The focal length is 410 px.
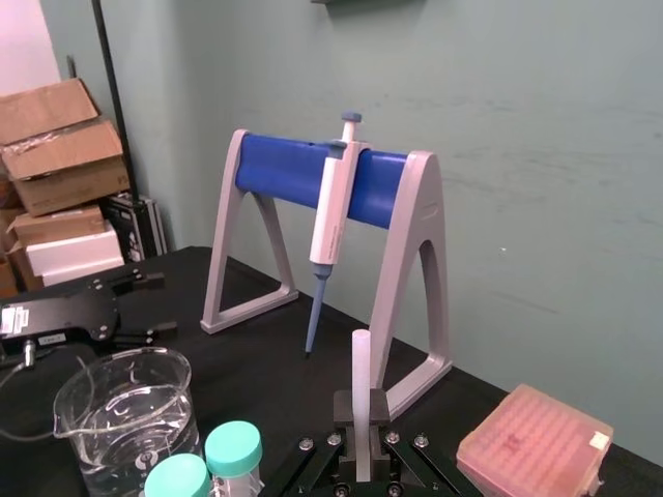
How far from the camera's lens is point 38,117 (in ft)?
4.81

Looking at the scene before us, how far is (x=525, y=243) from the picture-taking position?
675 mm

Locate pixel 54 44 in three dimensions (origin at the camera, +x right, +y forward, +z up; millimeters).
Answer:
(-1403, 2018, 1055)

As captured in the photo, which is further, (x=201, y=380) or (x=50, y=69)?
(x=50, y=69)

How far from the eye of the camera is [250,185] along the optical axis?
0.51 metres

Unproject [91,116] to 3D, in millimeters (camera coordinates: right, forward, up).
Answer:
(-939, 1557, 535)

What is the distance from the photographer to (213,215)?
137.5 centimetres

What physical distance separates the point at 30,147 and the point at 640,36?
5.718ft

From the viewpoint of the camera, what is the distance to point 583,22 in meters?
0.54

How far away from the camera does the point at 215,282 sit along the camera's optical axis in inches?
21.72

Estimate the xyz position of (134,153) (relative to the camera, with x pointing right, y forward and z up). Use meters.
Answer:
(-0.838, 1.688, 0.423)

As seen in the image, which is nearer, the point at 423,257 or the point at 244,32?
the point at 423,257

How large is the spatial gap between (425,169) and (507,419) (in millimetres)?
231

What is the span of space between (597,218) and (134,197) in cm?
110.0

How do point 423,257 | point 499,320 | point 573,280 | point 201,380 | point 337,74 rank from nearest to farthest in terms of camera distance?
1. point 423,257
2. point 201,380
3. point 573,280
4. point 499,320
5. point 337,74

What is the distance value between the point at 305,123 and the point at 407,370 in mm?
652

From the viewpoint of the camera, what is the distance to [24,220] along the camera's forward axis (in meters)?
1.52

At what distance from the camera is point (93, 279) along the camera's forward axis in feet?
2.40

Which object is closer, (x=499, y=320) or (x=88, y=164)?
(x=499, y=320)

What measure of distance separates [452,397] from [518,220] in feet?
1.15

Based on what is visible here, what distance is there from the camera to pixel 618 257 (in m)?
0.59

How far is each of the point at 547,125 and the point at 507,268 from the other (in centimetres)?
24.3

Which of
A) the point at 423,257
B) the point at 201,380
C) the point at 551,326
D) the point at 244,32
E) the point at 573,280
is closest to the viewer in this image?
the point at 423,257
